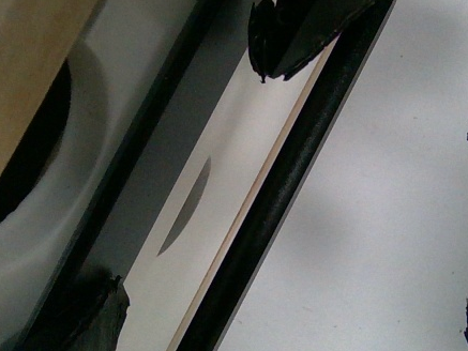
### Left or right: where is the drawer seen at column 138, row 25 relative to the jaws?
left

